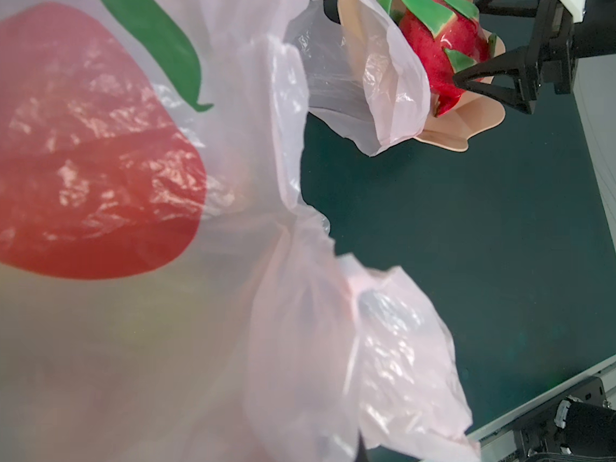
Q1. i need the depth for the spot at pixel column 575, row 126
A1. 24.1 inches

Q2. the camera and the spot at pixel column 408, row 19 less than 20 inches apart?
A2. Yes

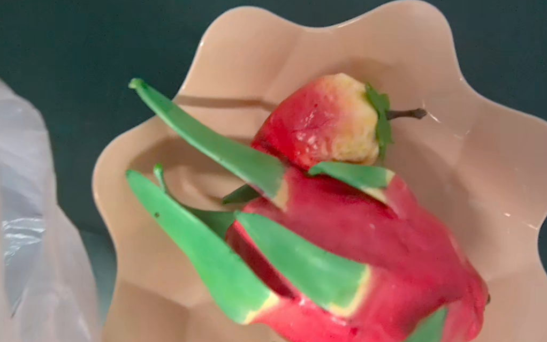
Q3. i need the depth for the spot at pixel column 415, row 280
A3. 6.2 inches

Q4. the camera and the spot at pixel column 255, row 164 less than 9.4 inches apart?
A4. Yes

